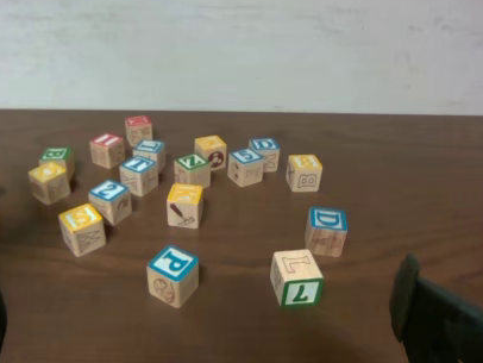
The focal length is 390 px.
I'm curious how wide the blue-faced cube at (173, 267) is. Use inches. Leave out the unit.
1.6
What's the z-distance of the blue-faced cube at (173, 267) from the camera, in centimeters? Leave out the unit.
28.8
